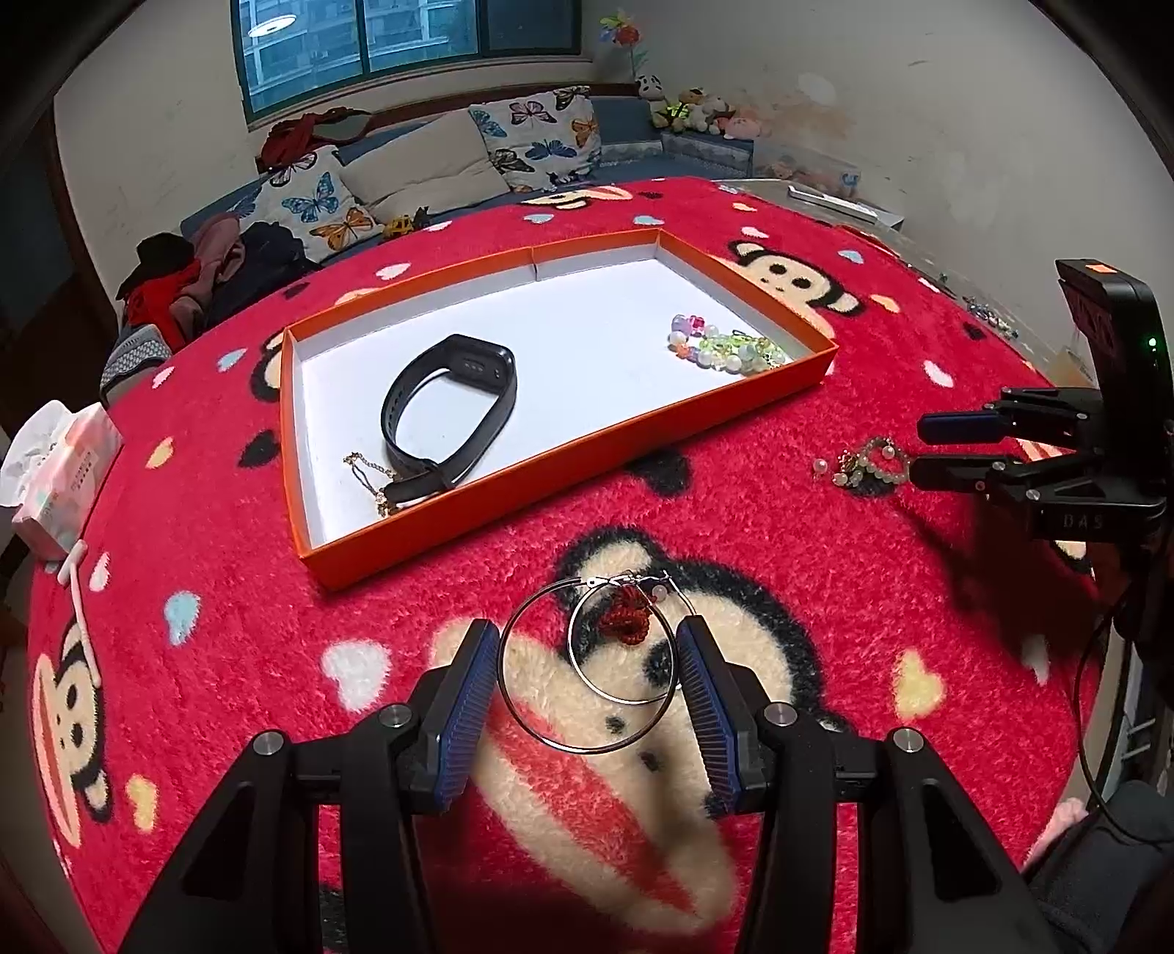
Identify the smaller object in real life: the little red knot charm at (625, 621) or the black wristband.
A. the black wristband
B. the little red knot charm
B. the little red knot charm

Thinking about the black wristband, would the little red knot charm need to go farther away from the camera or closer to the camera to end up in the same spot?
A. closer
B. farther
B. farther

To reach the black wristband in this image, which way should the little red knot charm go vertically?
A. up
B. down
A. up

